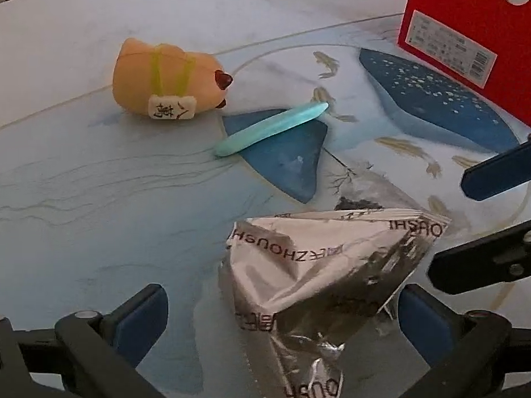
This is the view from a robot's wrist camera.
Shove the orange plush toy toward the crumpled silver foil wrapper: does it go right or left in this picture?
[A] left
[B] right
B
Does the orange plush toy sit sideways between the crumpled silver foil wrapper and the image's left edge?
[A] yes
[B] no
A
